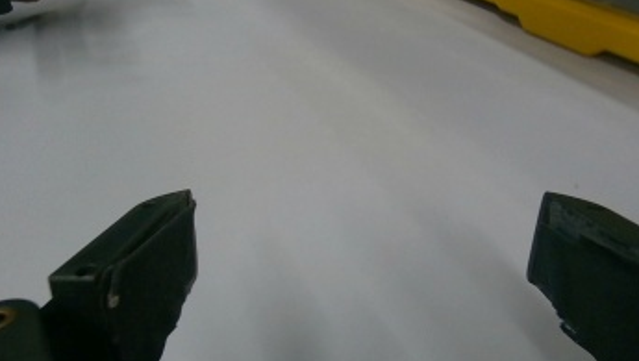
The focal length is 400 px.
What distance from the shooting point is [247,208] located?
19.3 cm

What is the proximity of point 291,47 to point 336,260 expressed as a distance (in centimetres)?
19.1

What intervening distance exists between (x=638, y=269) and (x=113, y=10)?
0.440m

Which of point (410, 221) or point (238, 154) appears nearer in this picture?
point (410, 221)

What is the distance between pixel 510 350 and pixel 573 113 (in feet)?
0.483

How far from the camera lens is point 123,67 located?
30.3cm

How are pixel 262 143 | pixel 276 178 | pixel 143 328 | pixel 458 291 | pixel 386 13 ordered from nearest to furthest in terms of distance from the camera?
pixel 143 328
pixel 458 291
pixel 276 178
pixel 262 143
pixel 386 13

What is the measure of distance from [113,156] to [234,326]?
5.34 inches

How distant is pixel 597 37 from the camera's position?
24.7 centimetres

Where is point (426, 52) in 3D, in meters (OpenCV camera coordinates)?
(0.074, -0.088, 0.279)

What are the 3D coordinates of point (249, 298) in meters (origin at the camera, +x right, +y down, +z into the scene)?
(-0.028, 0.047, 0.159)

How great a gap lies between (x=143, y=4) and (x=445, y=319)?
1.281 feet

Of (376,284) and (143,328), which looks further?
(376,284)

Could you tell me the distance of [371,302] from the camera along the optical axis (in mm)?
153

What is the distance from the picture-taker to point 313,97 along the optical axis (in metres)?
0.253

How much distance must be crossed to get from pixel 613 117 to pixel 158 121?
26.1cm

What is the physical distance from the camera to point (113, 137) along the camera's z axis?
24.3 cm

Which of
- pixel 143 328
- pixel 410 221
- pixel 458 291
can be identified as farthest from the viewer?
pixel 410 221

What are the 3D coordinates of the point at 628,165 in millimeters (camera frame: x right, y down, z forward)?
(147, -7, 190)

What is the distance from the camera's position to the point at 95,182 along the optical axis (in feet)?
0.709

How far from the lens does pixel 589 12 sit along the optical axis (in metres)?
0.249

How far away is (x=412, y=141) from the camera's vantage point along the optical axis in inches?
8.50

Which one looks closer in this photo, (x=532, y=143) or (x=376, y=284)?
(x=376, y=284)
